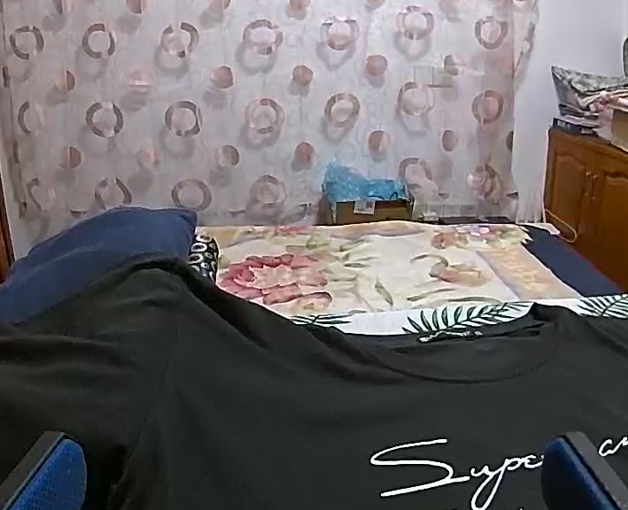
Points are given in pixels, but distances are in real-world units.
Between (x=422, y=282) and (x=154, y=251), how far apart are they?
3.021ft

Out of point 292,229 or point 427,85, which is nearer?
point 292,229

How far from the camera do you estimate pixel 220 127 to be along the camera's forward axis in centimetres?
202.0

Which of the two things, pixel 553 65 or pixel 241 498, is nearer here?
pixel 241 498

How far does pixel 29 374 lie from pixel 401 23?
79.06 inches

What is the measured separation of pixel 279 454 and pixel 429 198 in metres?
1.97

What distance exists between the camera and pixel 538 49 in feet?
6.67

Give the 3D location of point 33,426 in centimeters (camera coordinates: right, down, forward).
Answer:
(-13.3, 7.9, 22.6)

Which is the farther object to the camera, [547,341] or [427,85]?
[427,85]

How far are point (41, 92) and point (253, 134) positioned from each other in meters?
0.86

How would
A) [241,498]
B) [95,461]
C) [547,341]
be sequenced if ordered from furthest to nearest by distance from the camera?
[547,341], [241,498], [95,461]

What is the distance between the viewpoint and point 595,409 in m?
0.35

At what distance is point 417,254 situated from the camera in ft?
4.51

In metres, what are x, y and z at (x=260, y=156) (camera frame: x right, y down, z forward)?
(-0.203, -0.380, 2.076)

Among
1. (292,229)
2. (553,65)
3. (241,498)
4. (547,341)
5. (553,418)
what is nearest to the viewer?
(241,498)

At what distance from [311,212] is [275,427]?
1861 mm

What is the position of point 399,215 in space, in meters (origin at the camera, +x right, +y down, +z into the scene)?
(0.310, -0.143, 1.962)

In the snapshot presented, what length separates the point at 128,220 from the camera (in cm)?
40.8

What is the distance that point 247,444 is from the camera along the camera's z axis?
0.994ft

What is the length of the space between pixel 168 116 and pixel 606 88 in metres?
1.72

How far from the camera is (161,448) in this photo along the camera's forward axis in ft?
0.78

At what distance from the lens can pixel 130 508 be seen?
0.21m

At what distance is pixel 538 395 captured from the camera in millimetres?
371
